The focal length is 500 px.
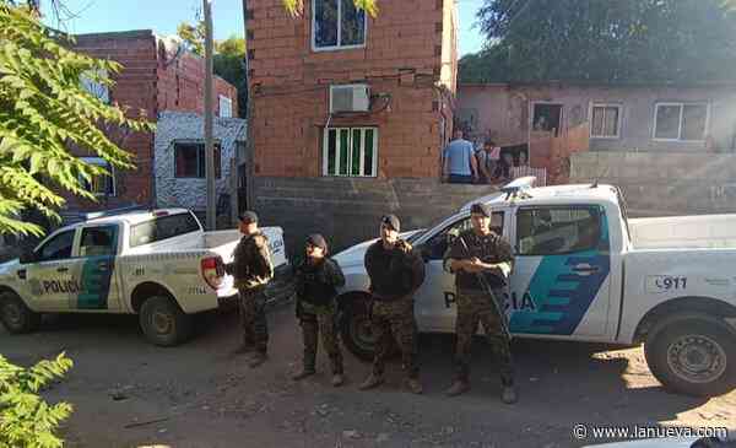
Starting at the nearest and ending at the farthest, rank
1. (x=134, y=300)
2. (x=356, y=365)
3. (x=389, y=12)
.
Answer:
1. (x=356, y=365)
2. (x=134, y=300)
3. (x=389, y=12)

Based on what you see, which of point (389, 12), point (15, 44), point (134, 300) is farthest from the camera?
point (389, 12)

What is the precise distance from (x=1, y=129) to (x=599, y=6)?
2253cm

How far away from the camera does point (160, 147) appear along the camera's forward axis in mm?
14781

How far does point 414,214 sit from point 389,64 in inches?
112

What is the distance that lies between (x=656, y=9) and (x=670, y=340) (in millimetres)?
20073

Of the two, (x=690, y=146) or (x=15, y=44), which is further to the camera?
(x=690, y=146)

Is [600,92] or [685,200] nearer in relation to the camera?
[685,200]

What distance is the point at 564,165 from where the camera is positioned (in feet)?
32.9

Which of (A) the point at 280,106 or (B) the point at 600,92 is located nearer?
(A) the point at 280,106

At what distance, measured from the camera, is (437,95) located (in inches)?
356

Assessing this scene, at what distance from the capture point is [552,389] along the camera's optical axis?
4.64m

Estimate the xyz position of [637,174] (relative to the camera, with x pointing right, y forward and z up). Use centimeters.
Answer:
(433, 799, 79)

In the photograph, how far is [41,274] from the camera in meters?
6.92

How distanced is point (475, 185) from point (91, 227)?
19.5 ft

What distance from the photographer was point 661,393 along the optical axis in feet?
14.5

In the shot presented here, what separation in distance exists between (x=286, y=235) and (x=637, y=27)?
17675 mm

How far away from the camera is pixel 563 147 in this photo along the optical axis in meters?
11.1

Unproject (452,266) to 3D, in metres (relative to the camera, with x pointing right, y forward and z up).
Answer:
(0.74, 4.39, -0.38)

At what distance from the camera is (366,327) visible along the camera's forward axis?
5.36m

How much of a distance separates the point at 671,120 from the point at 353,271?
13.7 m

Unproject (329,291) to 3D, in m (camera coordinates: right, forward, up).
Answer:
(-0.38, 4.91, -0.67)

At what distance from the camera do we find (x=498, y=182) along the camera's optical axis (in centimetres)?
926
